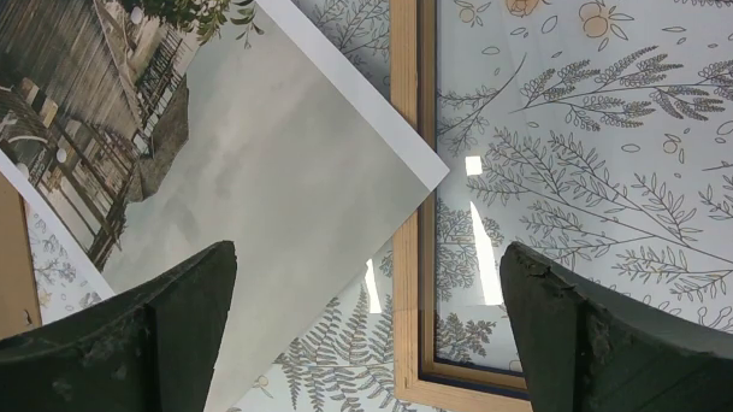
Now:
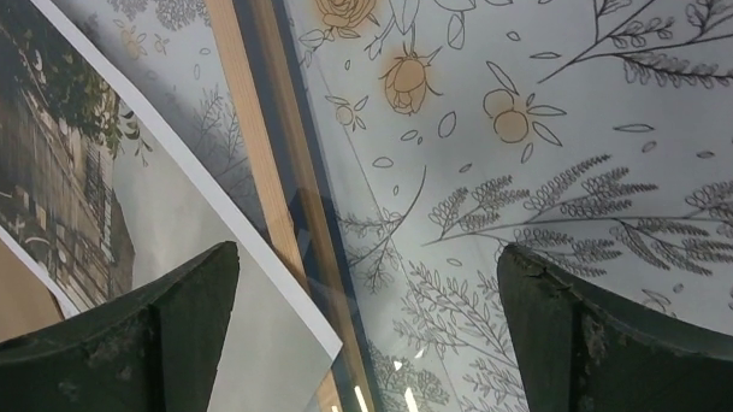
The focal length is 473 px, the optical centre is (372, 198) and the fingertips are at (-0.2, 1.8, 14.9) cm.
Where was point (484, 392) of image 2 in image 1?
[535, 229]
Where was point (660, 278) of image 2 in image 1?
[676, 125]
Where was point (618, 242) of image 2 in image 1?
[653, 102]
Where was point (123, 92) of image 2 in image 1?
out of view
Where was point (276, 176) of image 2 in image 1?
[412, 46]
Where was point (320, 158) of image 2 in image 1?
[436, 47]
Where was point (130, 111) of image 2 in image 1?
out of view
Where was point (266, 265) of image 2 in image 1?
[378, 121]
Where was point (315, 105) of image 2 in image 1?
[443, 6]
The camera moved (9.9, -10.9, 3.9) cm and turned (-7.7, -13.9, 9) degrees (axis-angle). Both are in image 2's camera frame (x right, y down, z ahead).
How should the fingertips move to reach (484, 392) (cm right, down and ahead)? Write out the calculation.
In image 1: (535, 229)
Lens distortion: small
With the camera's turn undone = (535, 229) rotated by (7.7, 13.9, -9) degrees = (677, 126)
Shift in y = 126 − 392 = -266 px
Pixels from centre = 126 − 198 = -72 px
Depth = (focal length × move down − pixels from centre × move ahead) / shift = (473 × (-10.9) − (-72) × 3.9) / (-266) = (-5155.7 − (-280.8)) / (-266) = -4874.9 / (-266) = 18.3 cm
Right of the camera = (x − centre x) × depth / focal length = (484 − 372) × 18.3 / 473 = 4.3 cm
Down from the camera = (y − centre y) × depth / focal length = (392 − 198) × 18.3 / 473 = 7.5 cm
Offset = (right, down, depth) − fingertips = (4.3, 7.5, 18.3) − (-0.2, 1.8, 14.9) = (4.5, 5.7, 3.4) cm
Would the fingertips close on that exact spot? no
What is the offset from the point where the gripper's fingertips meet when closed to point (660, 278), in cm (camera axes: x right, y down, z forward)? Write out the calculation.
In image 1: (676, 125)
Lens distortion: small
With the camera's turn undone = (676, 125) rotated by (7.7, 13.9, -9) degrees = (865, -38)
Shift in y = -38 − 278 = -316 px
Pixels from centre = -38 − 198 = -236 px
Depth = (focal length × move down − pixels from centre × move ahead) / shift = (473 × (-10.9) − (-236) × 3.9) / (-316) = (-5155.7 − (-920.4)) / (-316) = -4235.3 / (-316) = 13.4 cm
Right of the camera = (x − centre x) × depth / focal length = (660 − 372) × 13.4 / 473 = 8.2 cm
Down from the camera = (y − centre y) × depth / focal length = (278 − 198) × 13.4 / 473 = 2.3 cm
Offset = (right, down, depth) − fingertips = (8.2, 2.3, 13.4) − (-0.2, 1.8, 14.9) = (8.4, 0.5, -1.5) cm
Would the fingertips close on that exact spot? no
